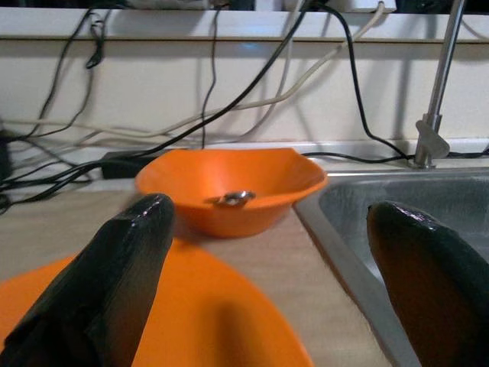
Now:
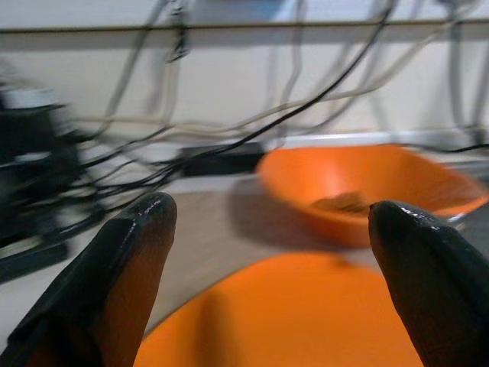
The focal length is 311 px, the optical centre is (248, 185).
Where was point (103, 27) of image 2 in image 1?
[30, 36]
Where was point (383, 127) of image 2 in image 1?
[308, 137]
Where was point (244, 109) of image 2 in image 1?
[170, 117]
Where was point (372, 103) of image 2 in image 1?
[297, 115]
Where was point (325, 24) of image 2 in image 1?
[239, 39]
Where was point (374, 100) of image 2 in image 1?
[298, 112]
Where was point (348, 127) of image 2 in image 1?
[274, 136]
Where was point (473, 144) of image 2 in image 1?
[396, 155]
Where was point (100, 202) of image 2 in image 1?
[0, 195]
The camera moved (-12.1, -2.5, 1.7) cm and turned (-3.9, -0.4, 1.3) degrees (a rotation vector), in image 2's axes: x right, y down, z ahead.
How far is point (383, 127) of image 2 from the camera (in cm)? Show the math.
Same point in image 1: (308, 137)
Lens distortion: small
Without the rotation = (308, 137) rotated by (3.9, 0.4, -1.3) degrees = (310, 114)
Parallax in x = 310 - 383 = -73 px
Pixels from centre = 310 - 248 = 62 px
Depth = (focal length × move right - pixels from centre × move ahead) / parallax = (311 × (-12.1) - 62 × 1.7) / (-73) = (-3763.1 - 105.4) / (-73) = -3868.5 / (-73) = 53.0 cm
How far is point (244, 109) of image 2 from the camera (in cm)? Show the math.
Same point in image 1: (170, 117)
Lens distortion: small
Without the rotation = (170, 117) rotated by (3.9, 0.4, -1.3) degrees = (169, 96)
Parallax in x = 169 - 244 = -75 px
Pixels from centre = 169 - 248 = -79 px
Depth = (focal length × move right - pixels from centre × move ahead) / parallax = (311 × (-12.1) - (-79) × 1.7) / (-75) = (-3763.1 - (-134.3)) / (-75) = -3628.8 / (-75) = 48.4 cm
